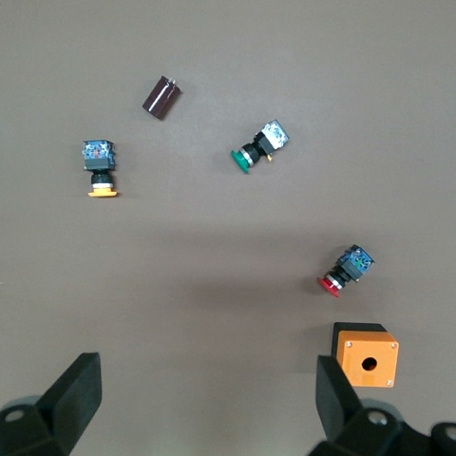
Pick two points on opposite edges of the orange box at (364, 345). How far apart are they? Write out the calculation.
Physical size ≈ 9.1 cm
Edges: (363, 386), (366, 323)
Size in pixels = √((366 − 363)² + (386 − 323)²) = 63 px
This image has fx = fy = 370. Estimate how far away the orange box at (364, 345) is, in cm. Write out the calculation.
Distance = focal length × physical size ÷ size in pixels = 370 × 9.1 ÷ 63 = 53.4 cm
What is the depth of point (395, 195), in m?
0.541
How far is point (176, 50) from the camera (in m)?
0.507
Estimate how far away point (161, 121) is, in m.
0.524
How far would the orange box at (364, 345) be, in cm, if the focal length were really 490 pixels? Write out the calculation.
Distance = focal length × physical size ÷ size in pixels = 490 × 9.1 ÷ 63 = 70.8 cm
